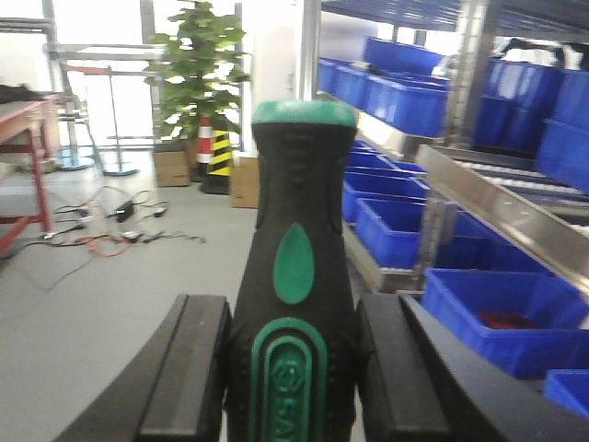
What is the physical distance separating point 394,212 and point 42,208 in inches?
77.72

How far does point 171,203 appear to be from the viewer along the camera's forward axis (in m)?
3.23

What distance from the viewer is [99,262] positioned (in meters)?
2.43

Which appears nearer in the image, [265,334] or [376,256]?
[265,334]

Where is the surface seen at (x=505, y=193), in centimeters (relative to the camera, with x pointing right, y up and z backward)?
(46.3, 2.7, -100.3)

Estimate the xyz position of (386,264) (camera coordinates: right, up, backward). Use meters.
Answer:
(0.358, -0.227, -1.766)

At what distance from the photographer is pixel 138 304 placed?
2097 millimetres

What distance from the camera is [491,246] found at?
1.86 m

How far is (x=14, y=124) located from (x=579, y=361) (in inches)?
99.45

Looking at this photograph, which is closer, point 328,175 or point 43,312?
point 328,175

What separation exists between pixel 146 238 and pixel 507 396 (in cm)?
278.7

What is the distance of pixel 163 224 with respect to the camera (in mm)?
2907

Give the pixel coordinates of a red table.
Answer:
[23, 121]

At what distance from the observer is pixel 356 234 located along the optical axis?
200.9cm

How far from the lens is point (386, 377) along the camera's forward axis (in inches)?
3.28

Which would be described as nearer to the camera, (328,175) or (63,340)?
(328,175)

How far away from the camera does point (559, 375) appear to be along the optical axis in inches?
42.48

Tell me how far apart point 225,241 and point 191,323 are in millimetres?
2650
